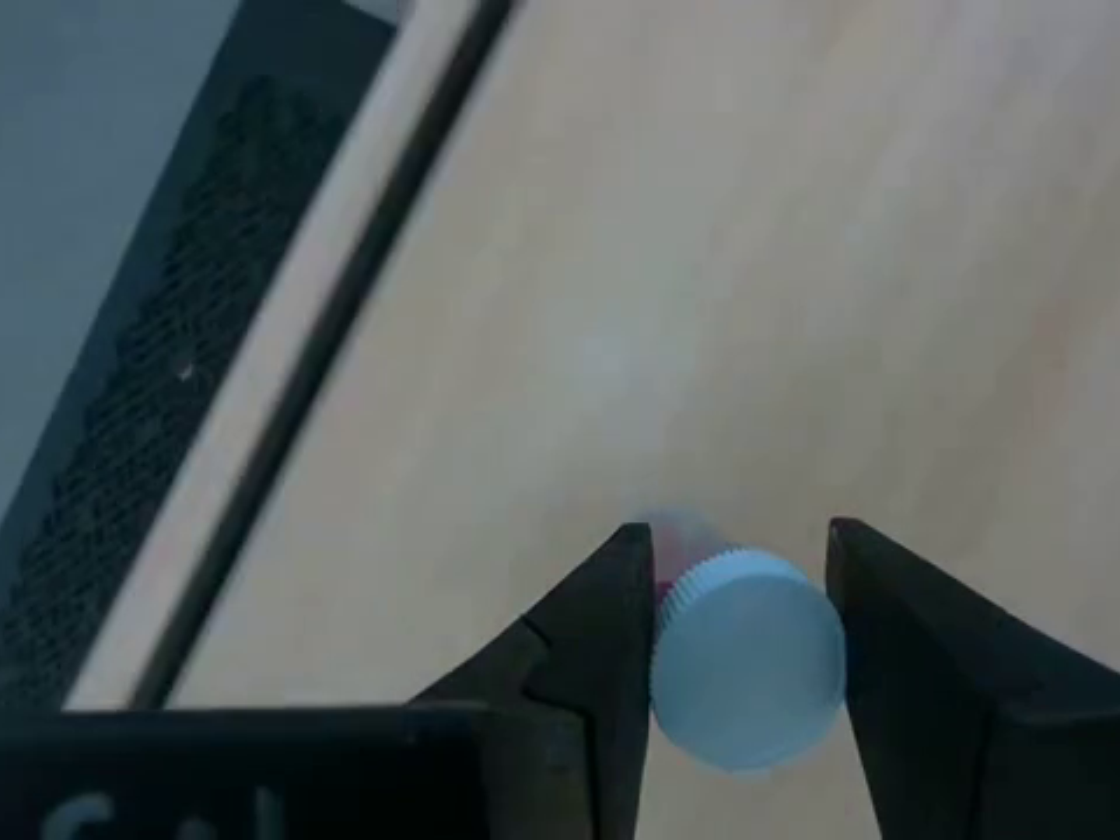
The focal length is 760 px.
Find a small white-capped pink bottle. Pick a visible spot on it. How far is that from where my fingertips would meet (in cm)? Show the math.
Where the fingertips would meet: pixel (735, 559), depth ≈ 11.0 cm
Small white-capped pink bottle: pixel (745, 659), depth ≈ 9.3 cm
Ahead = object depth − fingertip depth = 9.3 − 11.0 = -1.7 cm
Right of the fingertips ≈ 0.0 cm
Down from the fingertips ≈ 1.0 cm
Straight-line distance = √(ahead² + right² + down²) = √((-1.7)² + 0.0² + 1.0²) = 2.0 cm
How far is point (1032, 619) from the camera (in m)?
0.158
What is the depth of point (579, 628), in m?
0.072
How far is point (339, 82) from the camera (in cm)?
49.8
